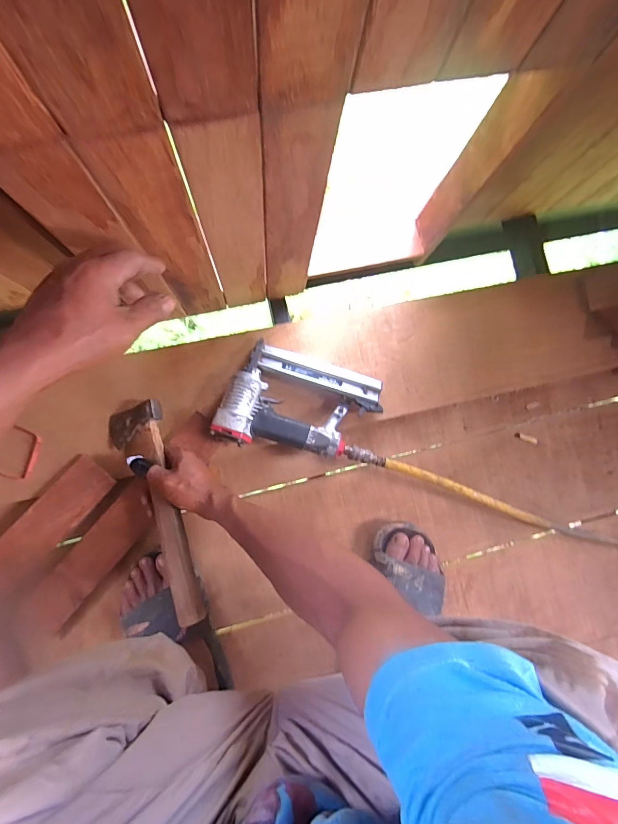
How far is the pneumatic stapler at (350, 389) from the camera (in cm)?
58.8
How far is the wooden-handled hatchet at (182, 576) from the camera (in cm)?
52.7
